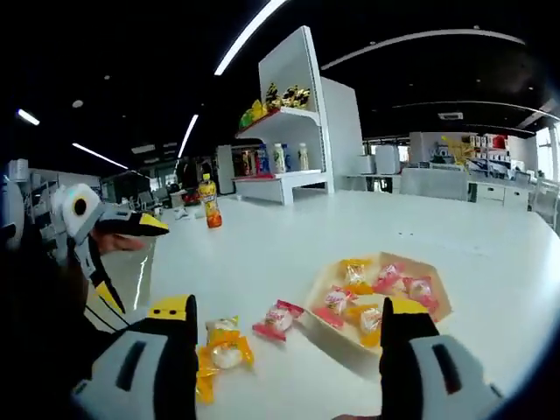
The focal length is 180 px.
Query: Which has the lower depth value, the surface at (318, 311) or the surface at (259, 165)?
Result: the surface at (318, 311)
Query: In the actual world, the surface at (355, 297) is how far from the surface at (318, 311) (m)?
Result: about 0.058 meters
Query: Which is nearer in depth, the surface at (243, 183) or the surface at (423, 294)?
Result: the surface at (423, 294)
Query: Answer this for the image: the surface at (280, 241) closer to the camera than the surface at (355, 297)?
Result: nope
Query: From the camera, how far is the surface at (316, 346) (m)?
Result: about 0.175 meters
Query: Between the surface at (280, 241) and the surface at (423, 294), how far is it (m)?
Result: about 0.397 meters
